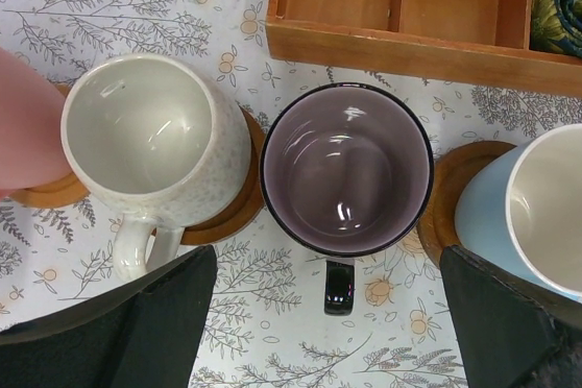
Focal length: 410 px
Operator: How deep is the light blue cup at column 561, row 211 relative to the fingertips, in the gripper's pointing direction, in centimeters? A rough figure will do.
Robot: 8
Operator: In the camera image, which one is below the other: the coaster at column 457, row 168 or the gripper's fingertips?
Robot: The gripper's fingertips
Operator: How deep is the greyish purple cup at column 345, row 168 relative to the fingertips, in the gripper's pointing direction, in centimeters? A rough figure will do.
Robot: 12
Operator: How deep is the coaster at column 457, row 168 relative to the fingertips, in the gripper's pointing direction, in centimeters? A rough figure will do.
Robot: 13
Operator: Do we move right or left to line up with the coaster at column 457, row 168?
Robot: right
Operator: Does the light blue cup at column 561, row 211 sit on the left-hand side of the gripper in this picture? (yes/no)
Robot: No
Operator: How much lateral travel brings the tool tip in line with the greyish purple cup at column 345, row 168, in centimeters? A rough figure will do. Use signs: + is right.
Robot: 1
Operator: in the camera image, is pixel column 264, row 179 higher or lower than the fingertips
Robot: Higher
